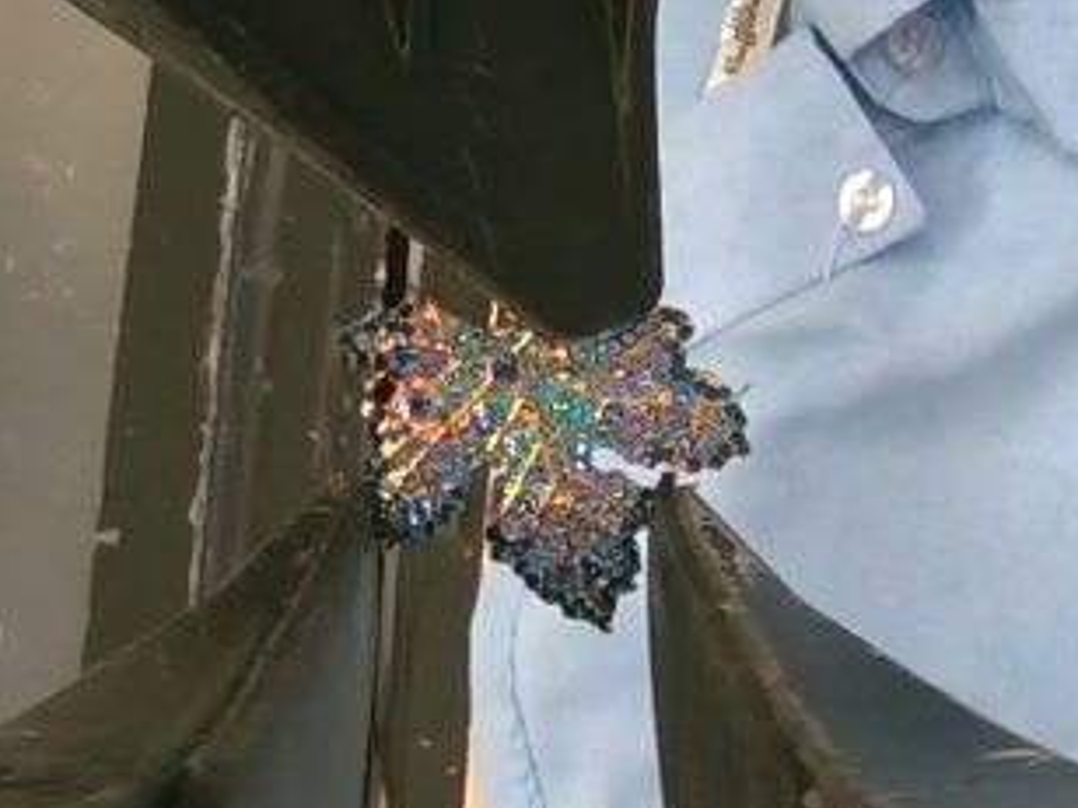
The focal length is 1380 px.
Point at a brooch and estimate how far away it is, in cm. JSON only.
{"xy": [551, 435], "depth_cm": 14.2}
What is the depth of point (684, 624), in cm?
11.6
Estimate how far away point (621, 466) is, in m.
0.143
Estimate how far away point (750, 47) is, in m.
0.325
